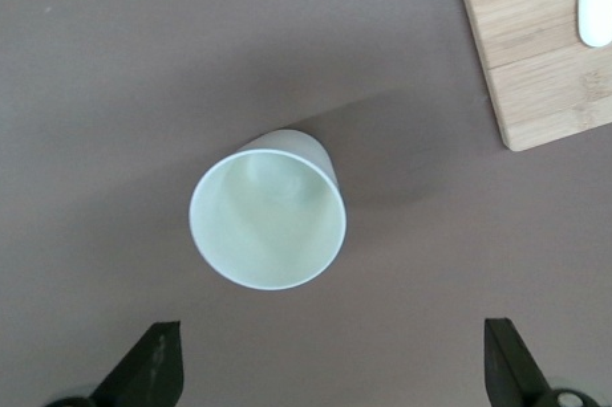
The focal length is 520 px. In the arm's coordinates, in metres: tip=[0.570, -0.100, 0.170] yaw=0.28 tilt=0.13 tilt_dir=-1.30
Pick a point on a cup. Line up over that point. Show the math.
Cup: at (267, 211)
Going straight down, the gripper lands at: (342, 212)
Error right in the picture ≈ -0.048 m
Error up in the picture ≈ -0.019 m
Picture right, in the arm's axes = (cos(yaw), sin(yaw)) = (cos(0.28), sin(0.28)) = (0.961, 0.276)
Picture up, in the arm's axes = (-sin(yaw), cos(yaw)) = (-0.276, 0.961)
Move = error right × picture right + error up × picture up = -0.048 × (0.961, 0.276) + (-0.019) × (-0.276, 0.961) = (-0.041, -0.032) m
Target = tip + move = (0.570, -0.100) + (-0.041, -0.032) = (0.529, -0.132) m
Length of the move = √((-0.041)² + (-0.032)²) = 0.052 m
Lined up to begin with (within 0.02 m)? 0.052 ≥ 0.02, so no
